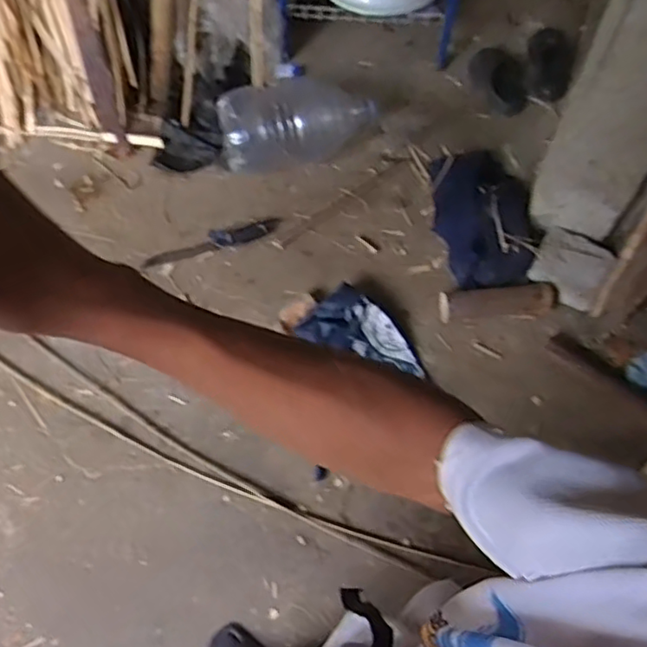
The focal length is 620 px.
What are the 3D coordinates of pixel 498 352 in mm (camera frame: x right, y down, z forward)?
(456, 75, 1621)

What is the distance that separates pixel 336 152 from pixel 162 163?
0.543m

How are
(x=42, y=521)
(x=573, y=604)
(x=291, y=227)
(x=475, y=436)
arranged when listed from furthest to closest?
(x=291, y=227)
(x=42, y=521)
(x=475, y=436)
(x=573, y=604)

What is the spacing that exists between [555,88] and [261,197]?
1055 mm

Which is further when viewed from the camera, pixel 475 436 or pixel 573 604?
pixel 475 436

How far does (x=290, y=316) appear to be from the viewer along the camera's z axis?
1653 mm

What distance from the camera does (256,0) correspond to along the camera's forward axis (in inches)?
69.85

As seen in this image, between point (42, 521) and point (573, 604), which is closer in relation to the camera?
point (573, 604)

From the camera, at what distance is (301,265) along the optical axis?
177.5 cm

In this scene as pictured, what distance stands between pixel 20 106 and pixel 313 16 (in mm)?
976

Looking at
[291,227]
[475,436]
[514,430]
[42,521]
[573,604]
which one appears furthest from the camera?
[291,227]

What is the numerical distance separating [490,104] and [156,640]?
1.888 metres

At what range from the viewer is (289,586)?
54.91 inches

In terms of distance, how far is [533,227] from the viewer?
1.767 metres

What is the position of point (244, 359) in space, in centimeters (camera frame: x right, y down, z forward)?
(-4.1, 1.9, 32.3)

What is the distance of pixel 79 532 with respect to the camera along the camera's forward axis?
145.5 centimetres

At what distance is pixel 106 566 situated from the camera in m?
1.419

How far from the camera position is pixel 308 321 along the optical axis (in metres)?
1.645

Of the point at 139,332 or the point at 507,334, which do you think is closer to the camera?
the point at 139,332

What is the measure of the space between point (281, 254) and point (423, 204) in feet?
1.454

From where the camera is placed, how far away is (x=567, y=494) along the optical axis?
312 mm

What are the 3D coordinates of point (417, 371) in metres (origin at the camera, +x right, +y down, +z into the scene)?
(0.250, 0.127, 1.644)

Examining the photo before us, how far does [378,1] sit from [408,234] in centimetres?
75.4
